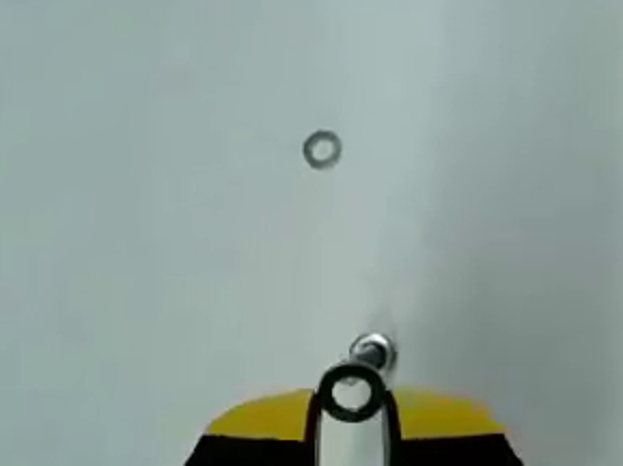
Which has the larger distance to the camera, the spot at pixel (322, 89) or the spot at pixel (578, 268)? -> It would be the spot at pixel (322, 89).
From the camera, how far is the spot at pixel (611, 279)? Measure in centimeters. -> Depth: 17.1 cm.
How much distance lies between the spot at pixel (611, 279) and the spot at pixel (565, 400), point to point? Measure in centimeters. -> I get 5.8 cm.
Ranking the spot at pixel (565, 400) and the spot at pixel (466, 113) by distance from the camera, which comes out farther? -> That's the spot at pixel (466, 113).
How far away from the viewer does the spot at pixel (442, 346) sit? Measure in centimeters. -> Roughly 18.9 cm from the viewpoint.
Kindly provide the distance between the spot at pixel (158, 434) and the spot at pixel (578, 268). Measure in centimeters. -> I get 22.5 cm.
What's the z-distance of the spot at pixel (158, 434) from the camera? Measure in centimeters. -> Its depth is about 22.0 cm.
Please estimate how far the spot at pixel (466, 113) lies from the spot at pixel (322, 89). Measure in centimeters. -> 7.5 cm
